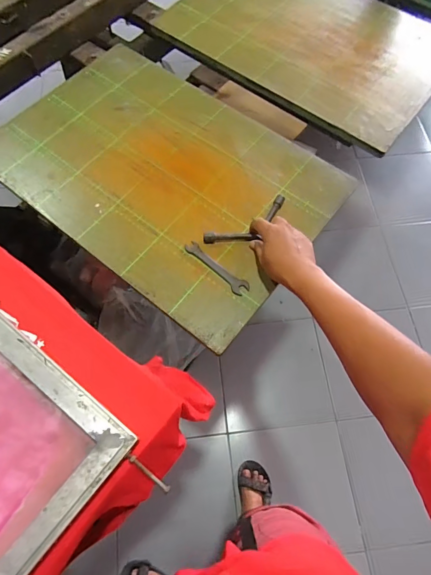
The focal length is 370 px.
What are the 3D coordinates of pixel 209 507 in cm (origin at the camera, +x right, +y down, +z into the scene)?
(-2.1, 74.7, 126.0)

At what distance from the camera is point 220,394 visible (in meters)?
1.425

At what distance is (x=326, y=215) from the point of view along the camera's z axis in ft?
2.060

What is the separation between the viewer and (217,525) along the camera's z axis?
123.3 centimetres

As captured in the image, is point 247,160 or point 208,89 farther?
point 208,89

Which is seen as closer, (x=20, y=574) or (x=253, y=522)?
(x=20, y=574)

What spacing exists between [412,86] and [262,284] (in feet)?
1.802

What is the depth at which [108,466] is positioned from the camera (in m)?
0.459

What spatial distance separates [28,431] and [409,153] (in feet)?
7.285

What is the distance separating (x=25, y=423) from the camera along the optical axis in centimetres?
49.5

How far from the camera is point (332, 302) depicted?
43.9cm

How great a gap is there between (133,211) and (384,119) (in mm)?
519

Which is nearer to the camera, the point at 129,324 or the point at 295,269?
the point at 295,269

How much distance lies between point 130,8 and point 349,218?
1.128 meters

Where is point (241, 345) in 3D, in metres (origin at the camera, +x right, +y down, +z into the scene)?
(0.100, 0.226, 1.442)

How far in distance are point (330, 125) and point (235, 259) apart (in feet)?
1.202

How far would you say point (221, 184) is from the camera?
2.134ft

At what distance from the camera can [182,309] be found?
0.565 meters

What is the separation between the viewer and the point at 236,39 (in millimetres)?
801

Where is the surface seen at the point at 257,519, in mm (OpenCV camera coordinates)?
(76, 418, 670)

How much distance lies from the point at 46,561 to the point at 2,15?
99.1 centimetres

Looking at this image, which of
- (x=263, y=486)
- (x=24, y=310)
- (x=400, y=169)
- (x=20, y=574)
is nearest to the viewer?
(x=20, y=574)

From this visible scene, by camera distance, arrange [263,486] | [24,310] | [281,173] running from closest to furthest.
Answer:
[24,310], [281,173], [263,486]
